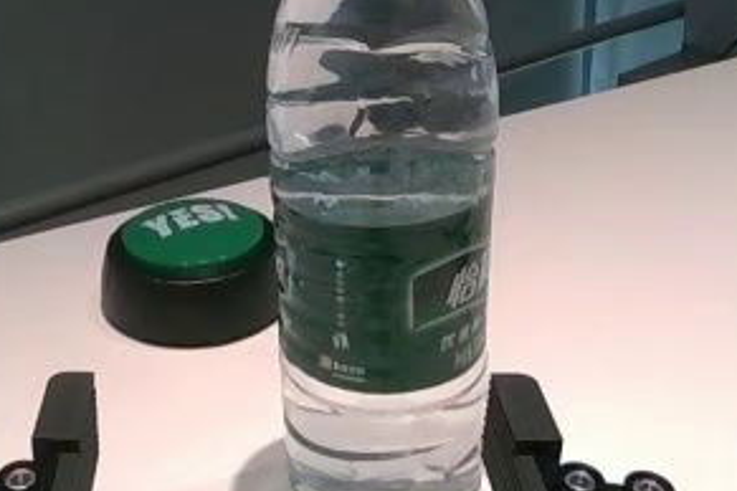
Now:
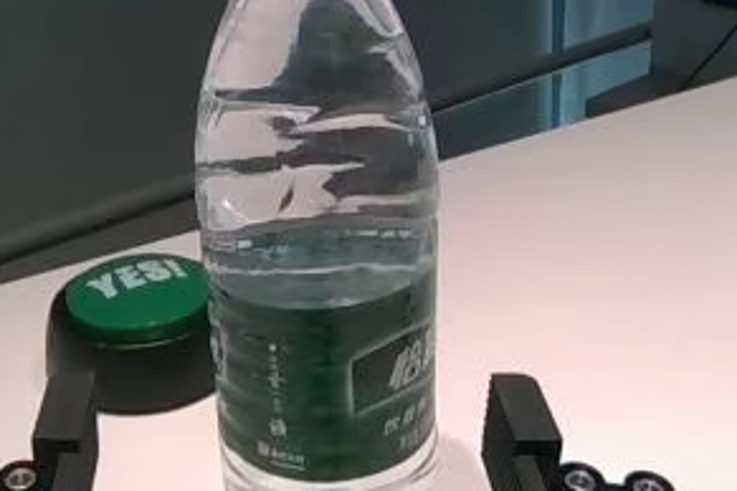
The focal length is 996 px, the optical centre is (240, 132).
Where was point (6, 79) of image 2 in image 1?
[46, 43]
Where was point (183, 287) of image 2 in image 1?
[237, 227]
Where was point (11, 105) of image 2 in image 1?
[50, 68]
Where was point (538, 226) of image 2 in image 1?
[575, 185]
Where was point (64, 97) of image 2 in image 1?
[102, 61]
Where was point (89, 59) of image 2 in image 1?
[127, 25]
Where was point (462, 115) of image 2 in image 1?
hidden
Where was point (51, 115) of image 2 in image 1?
[89, 79]
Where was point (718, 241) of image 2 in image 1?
out of view
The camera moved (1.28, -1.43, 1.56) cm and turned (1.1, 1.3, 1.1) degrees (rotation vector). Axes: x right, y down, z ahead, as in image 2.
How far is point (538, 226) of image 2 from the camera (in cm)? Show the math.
In image 1: (575, 185)
Lens distortion: small
With the camera's turn undone = (575, 185) rotated by (-1.1, -1.3, -1.1) degrees = (552, 198)
Parallax in y = 198 - 226 = -28 px
Pixels from centre = 198 - 132 = 66 px
Depth = (focal length * move down - pixels from centre * move ahead) / parallax = (996 * (-1.43) - 66 * 1.56) / (-28) = (-1424.28 - 102.96) / (-28) = -1527.24 / (-28) = 54.5 cm
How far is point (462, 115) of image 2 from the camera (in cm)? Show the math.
In image 1: hidden, so can't triangulate
Depth ~ 132.8 cm
